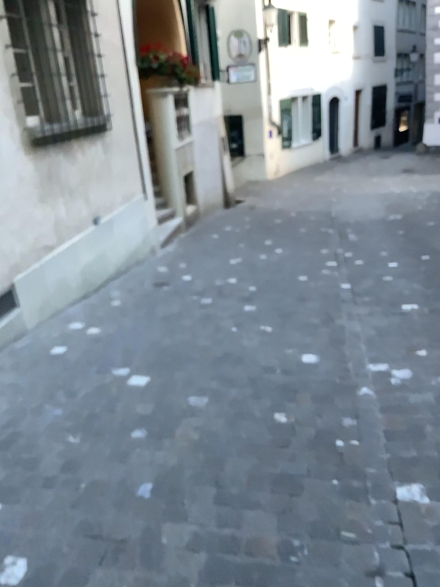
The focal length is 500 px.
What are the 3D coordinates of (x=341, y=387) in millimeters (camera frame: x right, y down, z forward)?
(664, 545, 2688)

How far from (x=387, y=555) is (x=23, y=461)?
1480 millimetres

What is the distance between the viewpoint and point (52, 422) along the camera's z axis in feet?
7.96

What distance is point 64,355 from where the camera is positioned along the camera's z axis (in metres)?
3.27

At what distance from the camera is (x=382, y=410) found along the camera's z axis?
2420mm

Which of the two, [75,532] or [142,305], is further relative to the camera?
[142,305]

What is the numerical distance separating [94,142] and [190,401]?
3.27m

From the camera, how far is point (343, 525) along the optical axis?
5.59 feet

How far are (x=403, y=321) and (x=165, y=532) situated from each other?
254 cm

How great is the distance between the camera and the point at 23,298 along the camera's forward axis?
3689mm

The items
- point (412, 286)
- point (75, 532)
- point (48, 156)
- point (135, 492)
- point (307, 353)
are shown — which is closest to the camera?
point (75, 532)

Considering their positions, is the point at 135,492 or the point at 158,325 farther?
the point at 158,325

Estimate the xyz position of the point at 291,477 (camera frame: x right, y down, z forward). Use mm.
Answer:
(286, 752, 1965)

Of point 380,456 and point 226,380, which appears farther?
point 226,380

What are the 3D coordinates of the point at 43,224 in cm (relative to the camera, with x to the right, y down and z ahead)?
(-142, -50, 400)

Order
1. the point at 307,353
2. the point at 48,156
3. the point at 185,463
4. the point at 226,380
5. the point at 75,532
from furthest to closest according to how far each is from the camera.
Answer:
1. the point at 48,156
2. the point at 307,353
3. the point at 226,380
4. the point at 185,463
5. the point at 75,532

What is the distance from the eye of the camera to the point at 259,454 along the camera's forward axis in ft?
6.94

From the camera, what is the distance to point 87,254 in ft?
15.5

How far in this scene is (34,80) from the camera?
3861mm

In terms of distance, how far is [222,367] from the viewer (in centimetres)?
300

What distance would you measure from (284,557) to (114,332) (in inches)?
94.1

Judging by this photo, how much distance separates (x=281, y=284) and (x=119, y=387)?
235 centimetres

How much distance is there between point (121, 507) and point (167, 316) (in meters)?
2.25
